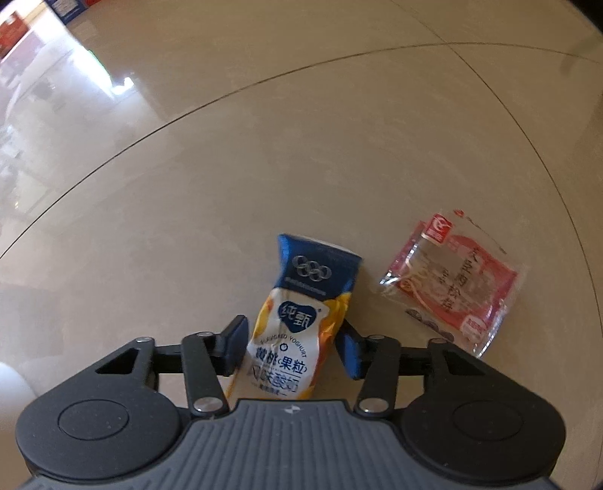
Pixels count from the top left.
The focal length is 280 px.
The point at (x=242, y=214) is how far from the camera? I'd estimate 7.8 in.
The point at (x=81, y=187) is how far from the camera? I'd estimate 9.0 in.
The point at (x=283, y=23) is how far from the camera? I'd estimate 9.4 in.
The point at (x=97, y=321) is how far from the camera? I'd estimate 7.8 in.
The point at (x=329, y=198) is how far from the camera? I'd estimate 7.6 in.
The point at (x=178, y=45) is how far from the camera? I'd estimate 10.0 in.
